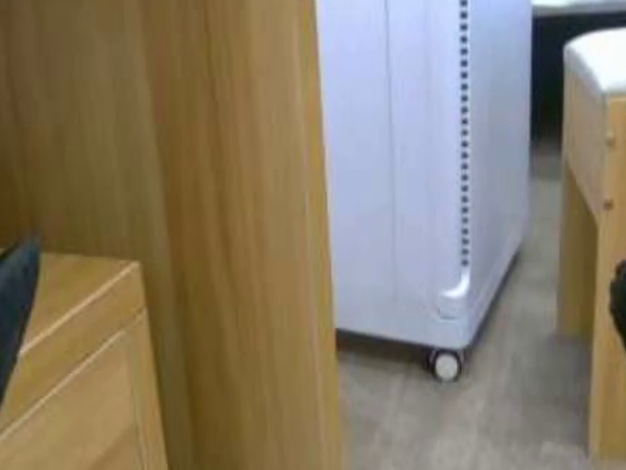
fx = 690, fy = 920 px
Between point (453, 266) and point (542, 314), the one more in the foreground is point (453, 266).
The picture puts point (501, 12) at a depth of 4.2 ft.
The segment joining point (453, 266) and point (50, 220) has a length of 2.8 ft.
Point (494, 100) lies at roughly 4.2 ft from the camera.
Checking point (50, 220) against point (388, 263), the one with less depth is point (50, 220).
